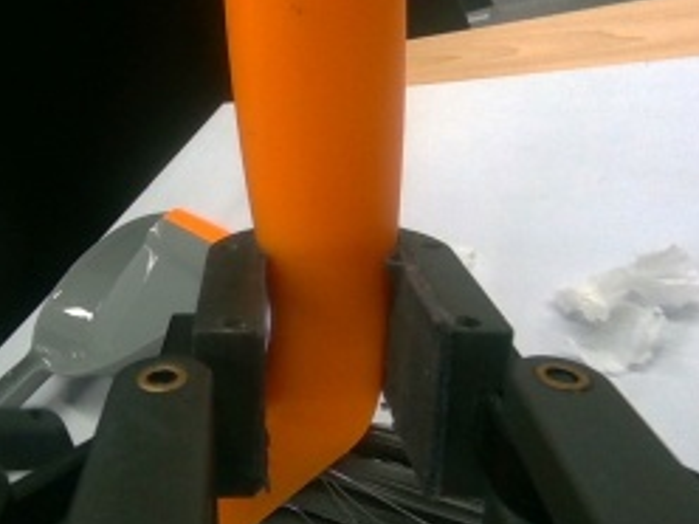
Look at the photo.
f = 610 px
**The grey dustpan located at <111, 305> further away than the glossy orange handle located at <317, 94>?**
Yep.

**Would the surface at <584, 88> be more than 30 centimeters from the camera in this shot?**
Yep.

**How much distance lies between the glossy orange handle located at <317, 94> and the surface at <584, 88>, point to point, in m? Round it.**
0.31 meters.

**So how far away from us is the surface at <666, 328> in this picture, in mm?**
237 millimeters.

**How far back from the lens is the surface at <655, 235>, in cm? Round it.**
27 centimeters.

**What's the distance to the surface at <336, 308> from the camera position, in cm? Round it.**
9 centimeters.

